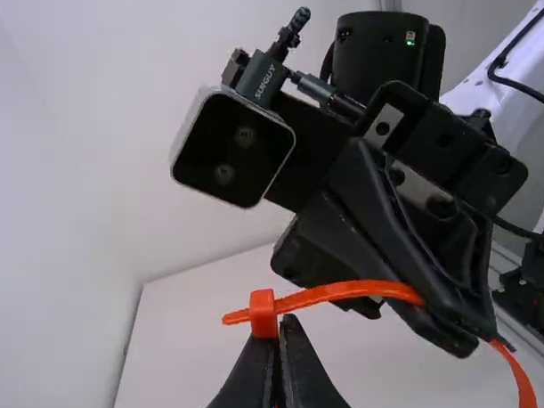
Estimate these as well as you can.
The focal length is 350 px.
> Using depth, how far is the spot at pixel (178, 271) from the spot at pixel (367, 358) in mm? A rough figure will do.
596 mm
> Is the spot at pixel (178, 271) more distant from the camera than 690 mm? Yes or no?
yes
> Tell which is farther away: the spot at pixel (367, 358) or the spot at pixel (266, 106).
the spot at pixel (367, 358)
